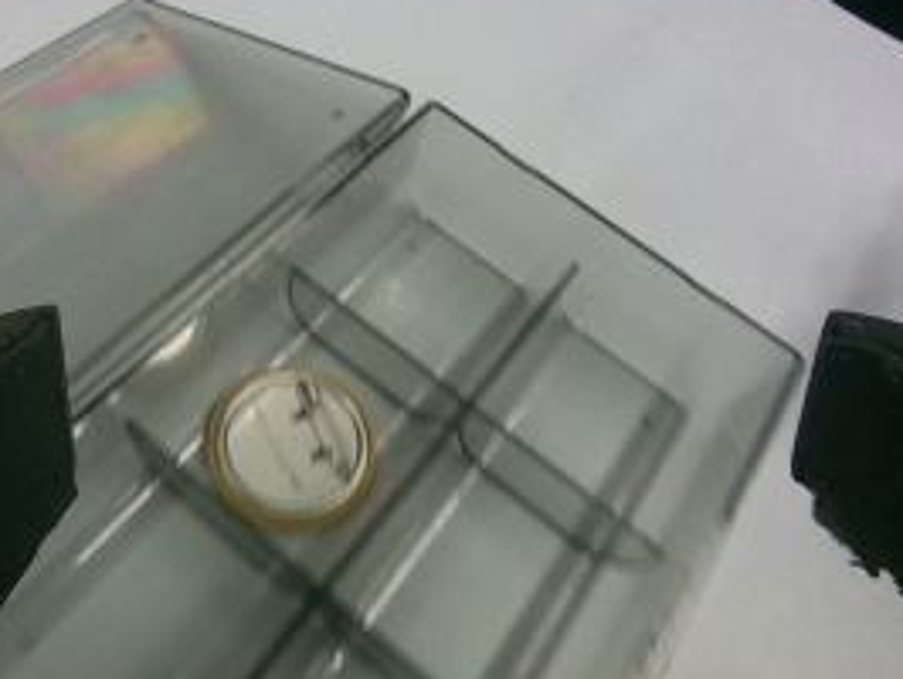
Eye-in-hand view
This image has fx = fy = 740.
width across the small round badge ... 4.3 centimeters
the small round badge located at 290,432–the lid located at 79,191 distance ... 10.3 centimeters
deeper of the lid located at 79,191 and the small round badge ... The lid
